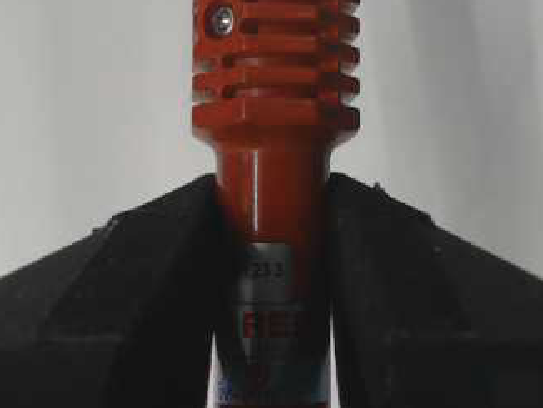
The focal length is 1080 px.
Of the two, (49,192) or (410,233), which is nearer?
(410,233)

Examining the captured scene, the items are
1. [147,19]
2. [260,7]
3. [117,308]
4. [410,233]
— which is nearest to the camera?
[117,308]

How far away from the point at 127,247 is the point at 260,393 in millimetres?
41

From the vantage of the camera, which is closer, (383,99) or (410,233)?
(410,233)

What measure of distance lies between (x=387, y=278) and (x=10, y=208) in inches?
5.04

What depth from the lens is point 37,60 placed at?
207mm

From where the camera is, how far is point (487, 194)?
0.715 ft

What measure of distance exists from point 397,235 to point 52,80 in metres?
0.112

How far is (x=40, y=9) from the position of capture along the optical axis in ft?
0.674

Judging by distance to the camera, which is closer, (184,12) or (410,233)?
(410,233)

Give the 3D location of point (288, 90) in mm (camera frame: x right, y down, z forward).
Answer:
(2, -15, 146)

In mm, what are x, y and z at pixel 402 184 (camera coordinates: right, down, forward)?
(26, -4, 216)

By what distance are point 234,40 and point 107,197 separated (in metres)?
0.076

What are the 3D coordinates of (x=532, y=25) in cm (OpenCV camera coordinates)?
(5.1, -3.5, 21.2)

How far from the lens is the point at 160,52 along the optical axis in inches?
8.21

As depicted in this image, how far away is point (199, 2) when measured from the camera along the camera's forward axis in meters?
0.152

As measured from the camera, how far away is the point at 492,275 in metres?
0.099

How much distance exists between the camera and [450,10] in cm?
21.0

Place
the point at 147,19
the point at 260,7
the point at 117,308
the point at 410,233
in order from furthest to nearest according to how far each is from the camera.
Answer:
the point at 147,19 → the point at 260,7 → the point at 410,233 → the point at 117,308

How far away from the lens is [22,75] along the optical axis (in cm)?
20.8

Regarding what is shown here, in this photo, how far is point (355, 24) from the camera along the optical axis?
6.08 inches

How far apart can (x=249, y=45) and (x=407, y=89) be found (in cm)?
7.5
